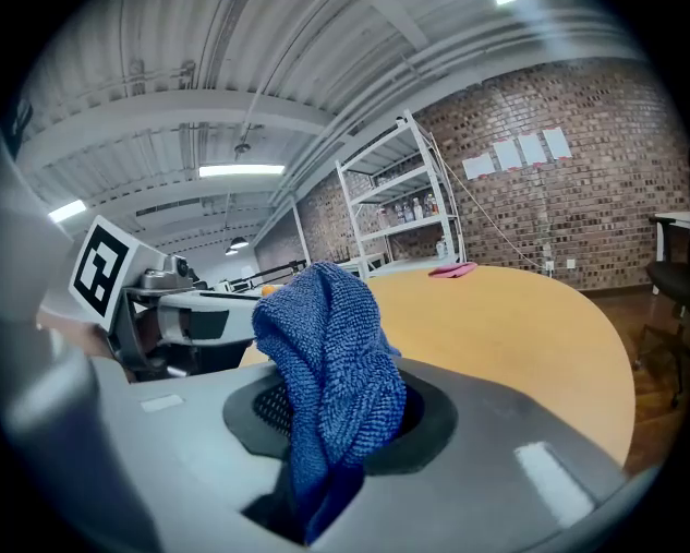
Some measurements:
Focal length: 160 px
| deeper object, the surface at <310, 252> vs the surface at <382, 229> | surface at <310, 252> |
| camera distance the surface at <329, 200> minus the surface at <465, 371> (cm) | 274 |
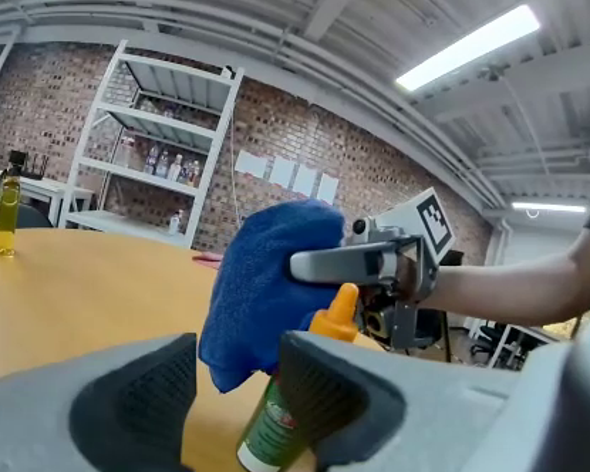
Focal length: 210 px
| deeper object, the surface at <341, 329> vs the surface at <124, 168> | surface at <124, 168> |
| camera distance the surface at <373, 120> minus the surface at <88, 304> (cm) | 237 |
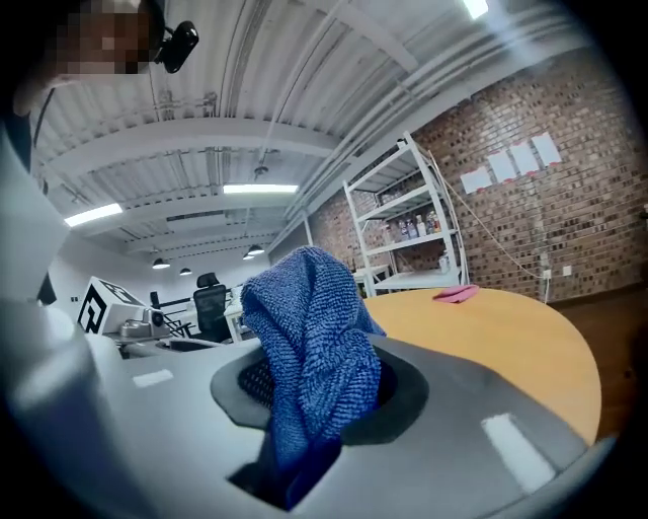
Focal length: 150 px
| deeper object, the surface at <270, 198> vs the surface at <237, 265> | surface at <237, 265> |
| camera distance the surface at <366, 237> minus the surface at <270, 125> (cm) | 127 |
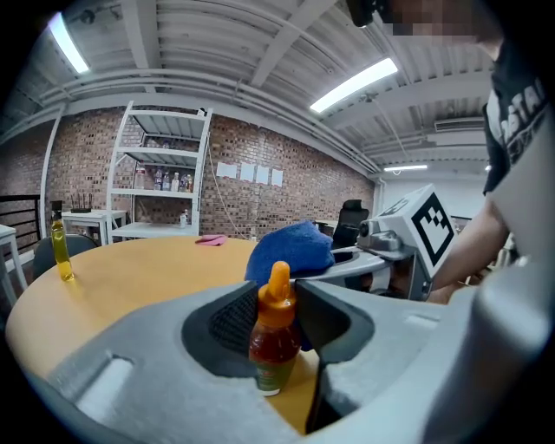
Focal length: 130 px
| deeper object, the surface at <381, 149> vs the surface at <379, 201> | surface at <379, 201> |
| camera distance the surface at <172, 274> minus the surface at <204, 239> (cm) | -32 |
